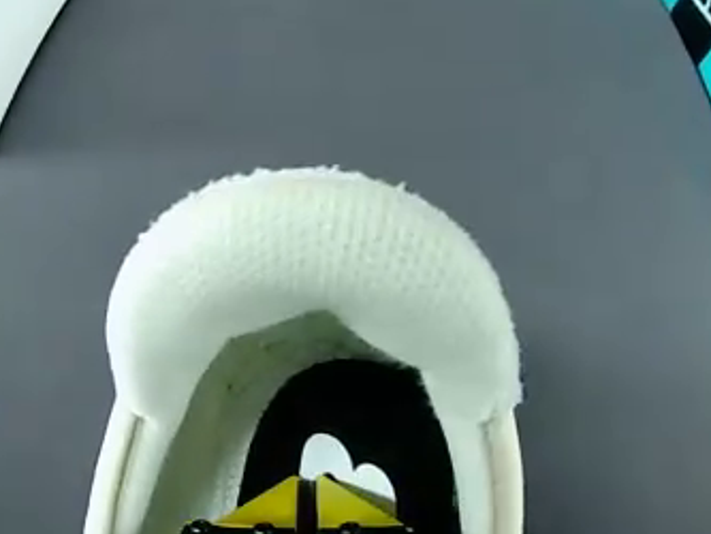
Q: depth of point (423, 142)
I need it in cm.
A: 17.4
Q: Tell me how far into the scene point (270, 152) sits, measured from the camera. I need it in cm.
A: 16.6
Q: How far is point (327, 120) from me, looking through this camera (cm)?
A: 17.3
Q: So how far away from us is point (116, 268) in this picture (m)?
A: 0.147
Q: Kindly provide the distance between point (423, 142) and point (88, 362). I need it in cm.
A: 15.2
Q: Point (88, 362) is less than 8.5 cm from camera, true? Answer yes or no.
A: No.
